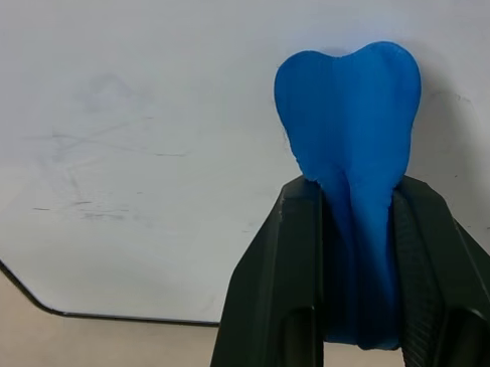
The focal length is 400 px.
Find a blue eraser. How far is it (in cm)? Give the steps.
Pixel: (346, 109)
Endpoints: (347, 55), (347, 342)
Apparent size = 342 − 55 = 287 px
Physical size ≈ 6.2 cm
Depth = focal length × physical size / apparent size = 400 × 6.2 / 287 = 8.6 cm
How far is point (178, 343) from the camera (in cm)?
18.6
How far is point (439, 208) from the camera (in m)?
0.074
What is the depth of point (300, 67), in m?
0.095
